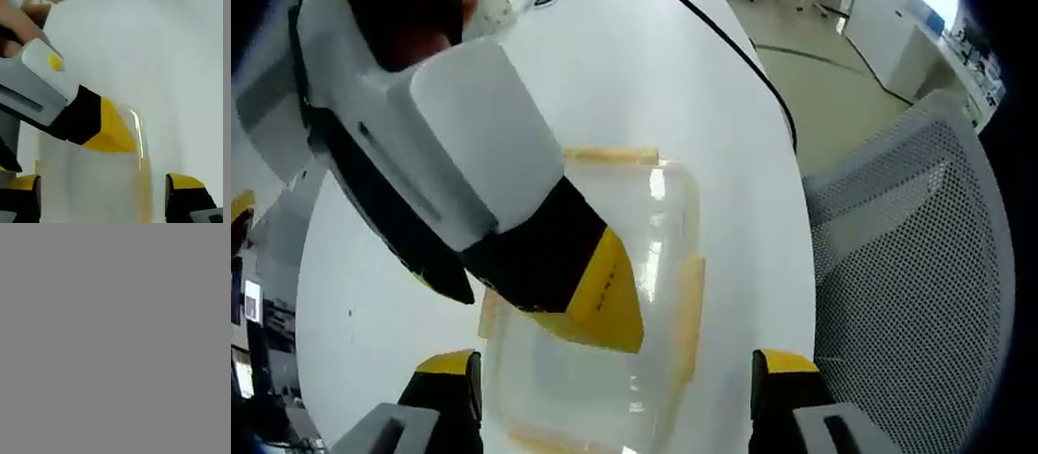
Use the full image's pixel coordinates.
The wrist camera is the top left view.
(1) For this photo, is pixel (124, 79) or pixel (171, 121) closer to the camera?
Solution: pixel (171, 121)
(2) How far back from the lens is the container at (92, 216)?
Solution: approximately 18.2 centimetres
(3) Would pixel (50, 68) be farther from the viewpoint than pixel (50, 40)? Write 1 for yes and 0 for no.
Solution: 0
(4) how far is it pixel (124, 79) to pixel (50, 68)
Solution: approximately 20.2 centimetres
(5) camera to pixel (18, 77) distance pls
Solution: approximately 5.4 centimetres
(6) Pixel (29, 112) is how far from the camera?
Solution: approximately 6.7 centimetres
